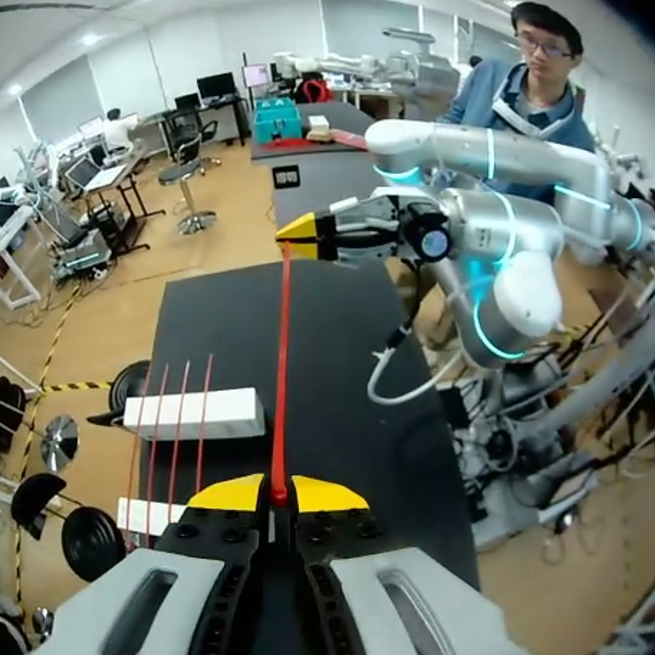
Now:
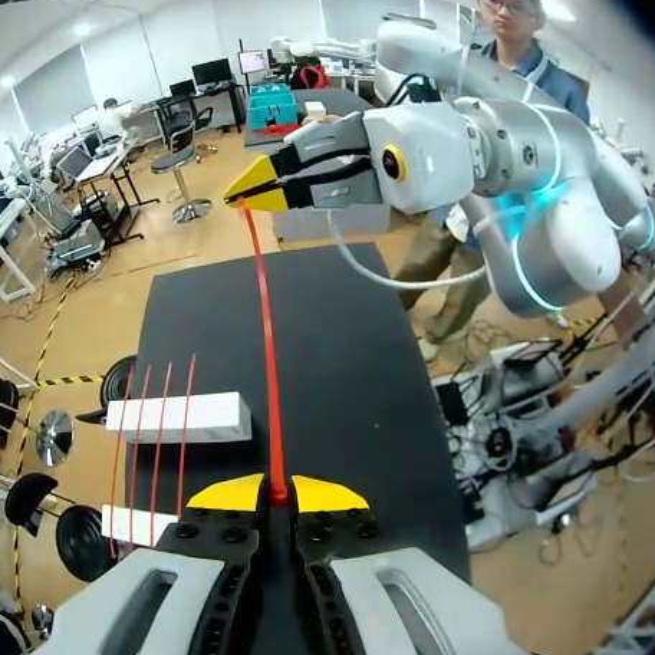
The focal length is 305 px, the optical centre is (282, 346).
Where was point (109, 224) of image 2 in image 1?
[116, 234]
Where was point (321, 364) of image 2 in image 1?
[329, 364]
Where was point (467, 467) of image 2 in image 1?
[469, 469]
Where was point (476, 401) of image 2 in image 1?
[477, 405]
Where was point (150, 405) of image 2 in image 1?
[168, 402]
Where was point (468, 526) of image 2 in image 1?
[474, 525]
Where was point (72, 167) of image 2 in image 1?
[80, 176]
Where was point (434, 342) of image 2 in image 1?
[435, 349]
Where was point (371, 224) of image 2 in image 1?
hidden
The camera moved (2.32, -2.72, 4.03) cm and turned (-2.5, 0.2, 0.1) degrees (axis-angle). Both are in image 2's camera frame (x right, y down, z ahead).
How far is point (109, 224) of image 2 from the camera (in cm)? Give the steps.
Match in image 1: (116, 234)
Lens distortion: too large to triangulate
Depth by eye ≈ 233.0 cm
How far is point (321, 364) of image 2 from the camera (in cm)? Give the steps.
Match in image 1: (329, 364)
Lens distortion: small
Corrected for the turn = (329, 364) rotated by (2.5, -0.2, -0.1) degrees = (328, 351)
Shift in y = 351 - 364 = -13 px
Pixels from centre = 351 - 346 = 5 px
Depth = (focal length * move down - pixels from centre * move ahead) / shift = (305 * (-2.72) - 5 * 4.03) / (-13) = (-829.6 - 20.15) / (-13) = -849.75 / (-13) = 65.4 cm
